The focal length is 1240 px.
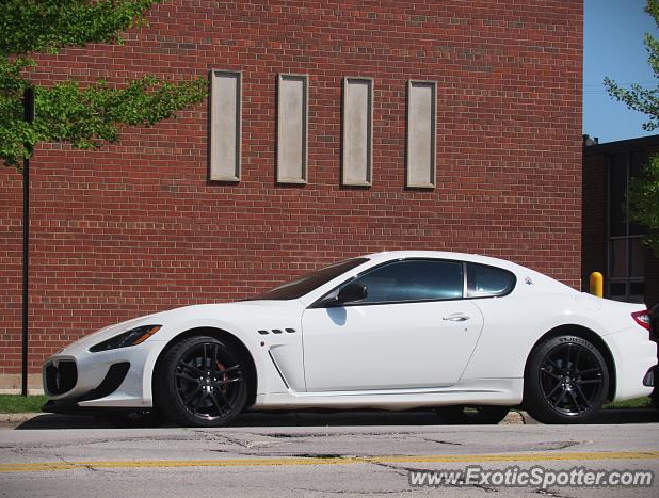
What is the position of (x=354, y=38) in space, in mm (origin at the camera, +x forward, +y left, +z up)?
(18880, -382, 3199)

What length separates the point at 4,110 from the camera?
14.0 m

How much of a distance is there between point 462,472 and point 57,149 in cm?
1215

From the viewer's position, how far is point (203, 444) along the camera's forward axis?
824 centimetres

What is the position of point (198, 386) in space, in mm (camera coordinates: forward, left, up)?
(9474, 999, -1052)

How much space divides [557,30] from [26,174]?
9.22 m

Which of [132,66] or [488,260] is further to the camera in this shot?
[132,66]

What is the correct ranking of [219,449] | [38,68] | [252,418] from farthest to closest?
[38,68] > [252,418] > [219,449]

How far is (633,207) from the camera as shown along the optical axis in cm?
3067

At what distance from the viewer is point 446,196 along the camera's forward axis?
19.1 metres

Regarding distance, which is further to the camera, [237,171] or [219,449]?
[237,171]

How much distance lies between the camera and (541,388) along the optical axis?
10.2 metres

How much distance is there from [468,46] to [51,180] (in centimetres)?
671

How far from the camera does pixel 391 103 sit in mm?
19020

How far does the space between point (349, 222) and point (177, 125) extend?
2.95m

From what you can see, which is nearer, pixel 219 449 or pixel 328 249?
pixel 219 449

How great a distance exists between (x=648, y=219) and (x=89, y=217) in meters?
15.7

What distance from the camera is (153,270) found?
59.3ft

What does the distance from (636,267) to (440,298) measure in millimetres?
32935

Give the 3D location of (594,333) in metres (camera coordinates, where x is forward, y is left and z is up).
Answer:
(10.37, -2.22, -0.70)

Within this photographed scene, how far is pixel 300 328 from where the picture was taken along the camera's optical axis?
9.72m

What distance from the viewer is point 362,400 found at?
982cm

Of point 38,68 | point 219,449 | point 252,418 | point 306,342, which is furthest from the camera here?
point 38,68
